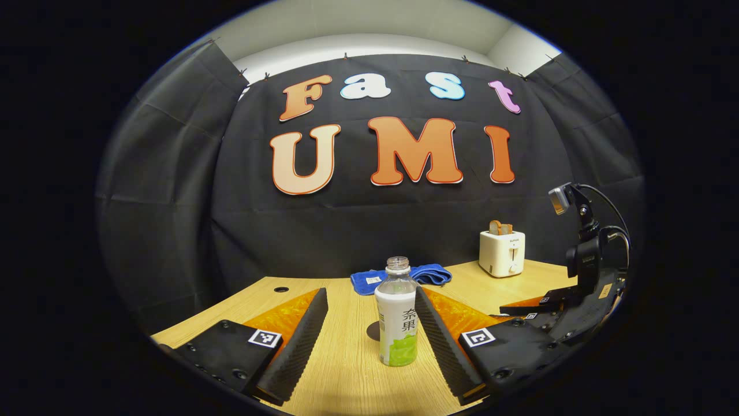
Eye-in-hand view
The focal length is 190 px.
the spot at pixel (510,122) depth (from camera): 64 cm
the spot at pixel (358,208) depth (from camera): 65 cm
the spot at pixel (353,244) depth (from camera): 66 cm
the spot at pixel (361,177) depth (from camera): 65 cm
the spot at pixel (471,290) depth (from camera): 44 cm
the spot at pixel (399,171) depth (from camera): 65 cm
